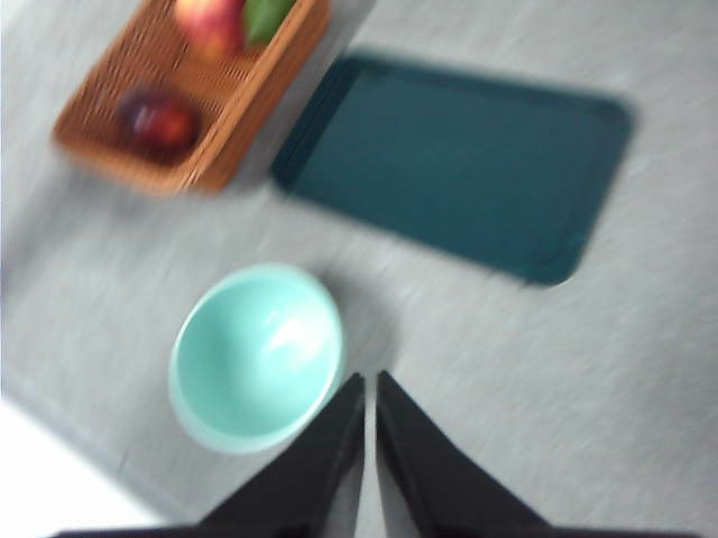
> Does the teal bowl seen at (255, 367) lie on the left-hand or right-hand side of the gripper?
Easy: left.
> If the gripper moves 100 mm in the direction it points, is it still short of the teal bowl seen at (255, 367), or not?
Yes
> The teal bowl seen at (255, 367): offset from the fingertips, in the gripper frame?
Go 86 mm left, 137 mm down and 226 mm forward.
